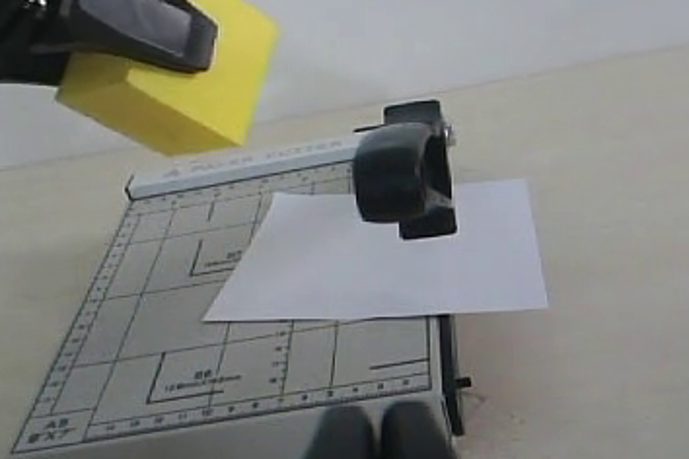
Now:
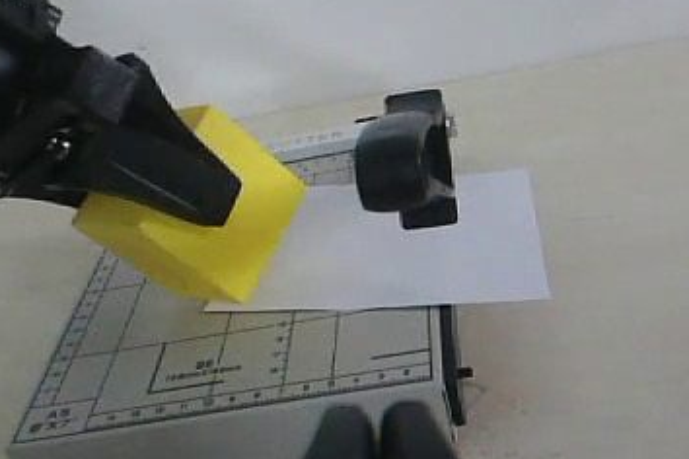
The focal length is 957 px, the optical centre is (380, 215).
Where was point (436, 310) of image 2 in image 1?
[435, 319]
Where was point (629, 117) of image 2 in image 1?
[627, 126]
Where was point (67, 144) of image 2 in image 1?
moved
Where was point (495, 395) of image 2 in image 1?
[494, 405]
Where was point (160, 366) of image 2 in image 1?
[159, 376]
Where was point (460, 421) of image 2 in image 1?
[459, 431]
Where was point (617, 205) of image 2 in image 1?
[616, 214]
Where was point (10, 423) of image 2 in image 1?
[9, 433]
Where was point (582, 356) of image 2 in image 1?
[581, 366]
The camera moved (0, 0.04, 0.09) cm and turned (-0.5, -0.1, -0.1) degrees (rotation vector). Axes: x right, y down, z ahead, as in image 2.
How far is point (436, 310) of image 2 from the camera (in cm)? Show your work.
Match in image 1: (435, 319)
Lens distortion: small
With the camera's turn undone = (435, 319) rotated by (0.5, 0.1, 0.1) degrees = (436, 311)
Disparity in y = 311 - 310 = 1 px, too small to triangulate
Depth ≈ 39.7 cm
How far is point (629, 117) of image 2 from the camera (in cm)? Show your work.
Match in image 1: (627, 126)
Lens distortion: small
With the camera's turn undone = (627, 126) rotated by (0.5, 0.1, 0.1) degrees = (629, 118)
Disparity in y = 118 - 117 = 1 px, too small to triangulate
Depth ≈ 58.4 cm
